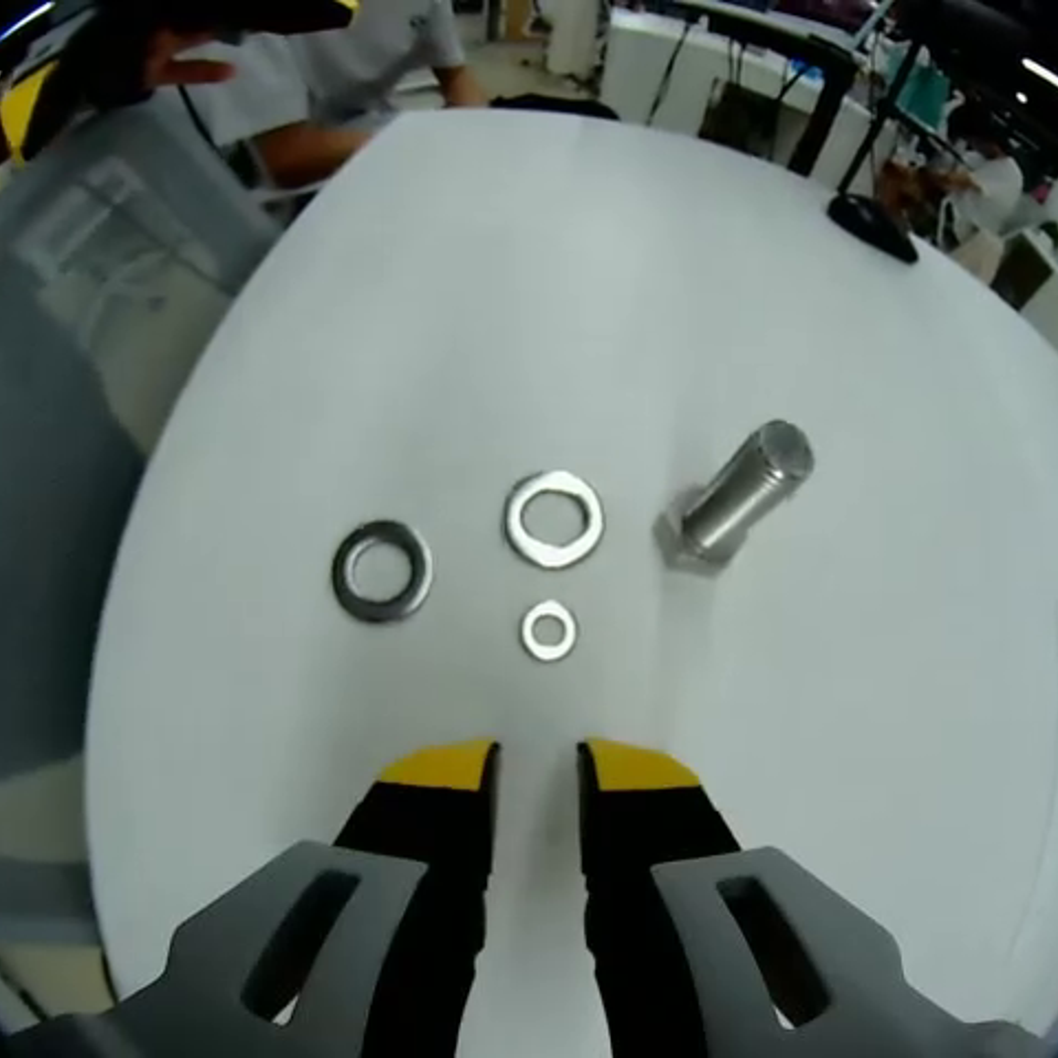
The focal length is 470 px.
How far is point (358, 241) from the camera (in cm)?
21.9
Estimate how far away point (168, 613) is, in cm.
14.4
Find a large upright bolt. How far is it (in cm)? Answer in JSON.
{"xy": [737, 497], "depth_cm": 11.8}
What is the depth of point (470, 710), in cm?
13.9
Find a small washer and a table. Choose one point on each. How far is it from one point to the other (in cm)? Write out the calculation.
Small washer: at (547, 631), depth ~ 14.9 cm
Table: at (461, 263), depth ~ 21.0 cm
Offset across the image ~ 17.6 cm
Depth offset = 21.0 - 14.9 = 6.1 cm
Distance = sqrt(offset across the image**2 + depth offset**2) = sqrt(17.6**2 + 6.1**2) = 18.6 cm
